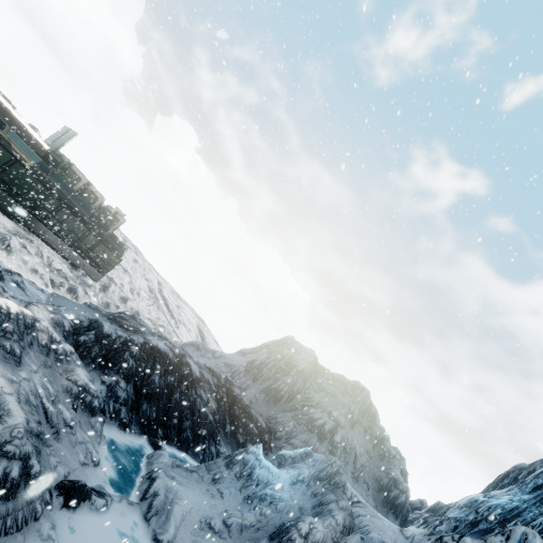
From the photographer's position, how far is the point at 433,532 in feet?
38.1

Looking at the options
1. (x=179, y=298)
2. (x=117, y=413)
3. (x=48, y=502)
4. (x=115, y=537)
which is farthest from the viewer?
(x=179, y=298)

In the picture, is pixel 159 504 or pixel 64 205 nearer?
pixel 159 504

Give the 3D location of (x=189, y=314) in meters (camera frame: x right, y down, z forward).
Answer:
(-15.29, 7.95, 62.47)

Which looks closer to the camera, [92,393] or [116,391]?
[92,393]

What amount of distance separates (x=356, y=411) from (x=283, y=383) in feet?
26.0

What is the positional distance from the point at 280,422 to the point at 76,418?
21795 millimetres

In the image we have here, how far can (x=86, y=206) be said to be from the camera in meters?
22.7

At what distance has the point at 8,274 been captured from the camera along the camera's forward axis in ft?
48.1

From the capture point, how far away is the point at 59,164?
22813mm

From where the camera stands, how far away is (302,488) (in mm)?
12371

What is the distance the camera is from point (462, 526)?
1704cm

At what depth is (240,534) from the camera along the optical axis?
1024 centimetres

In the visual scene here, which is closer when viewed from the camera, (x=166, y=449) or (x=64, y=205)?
(x=166, y=449)

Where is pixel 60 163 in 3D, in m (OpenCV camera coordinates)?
(-14.52, -7.40, 22.86)

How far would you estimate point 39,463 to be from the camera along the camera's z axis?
696 cm

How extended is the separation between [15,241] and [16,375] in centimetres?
1253

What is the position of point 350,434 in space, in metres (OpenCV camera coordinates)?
(7.38, 15.35, 32.71)

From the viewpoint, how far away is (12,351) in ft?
26.6

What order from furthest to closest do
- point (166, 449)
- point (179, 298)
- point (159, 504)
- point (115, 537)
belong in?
point (179, 298), point (166, 449), point (159, 504), point (115, 537)

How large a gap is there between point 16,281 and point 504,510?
2533 cm

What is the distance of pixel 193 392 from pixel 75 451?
10.6 m

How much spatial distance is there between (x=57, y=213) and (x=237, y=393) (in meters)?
17.6
